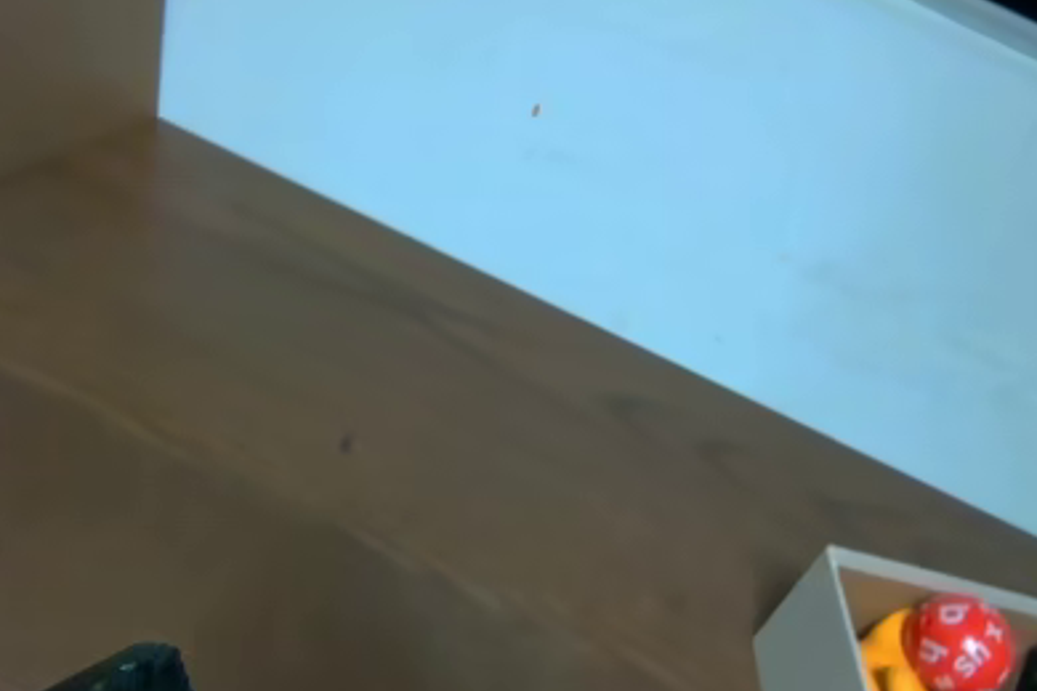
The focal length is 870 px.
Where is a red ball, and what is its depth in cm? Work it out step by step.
Location: (961, 649)
Endpoints: (905, 647), (1014, 647)
Span in the image = 1014 − 905 = 109 px
True span ≈ 6.2 cm
Depth = focal length × true span / span in the image = 870 × 6.2 / 109 = 49.5 cm
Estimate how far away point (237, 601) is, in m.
0.482
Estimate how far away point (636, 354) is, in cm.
81.2
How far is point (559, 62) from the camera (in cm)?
69.6
